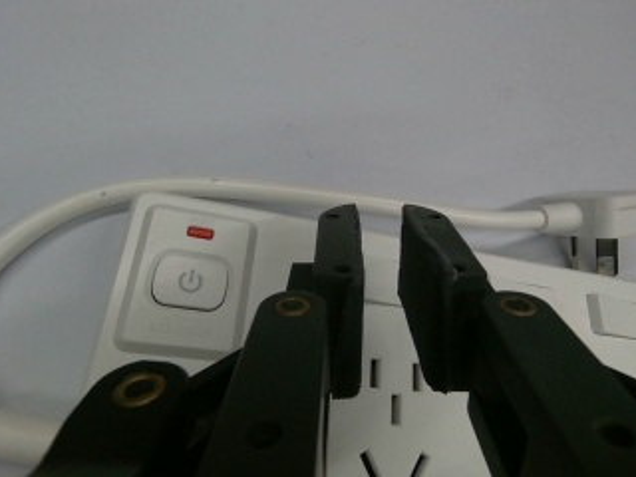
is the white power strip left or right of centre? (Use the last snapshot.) left
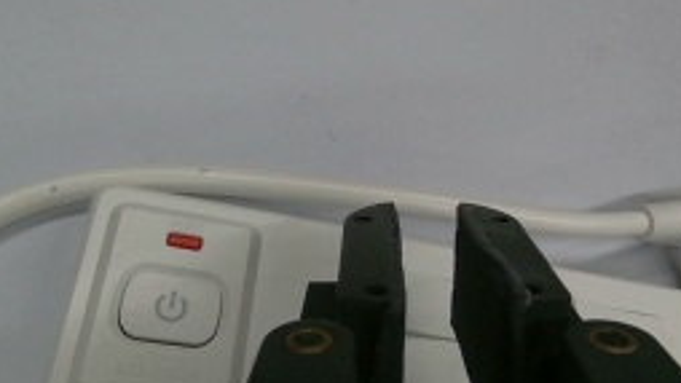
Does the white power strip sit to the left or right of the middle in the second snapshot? left
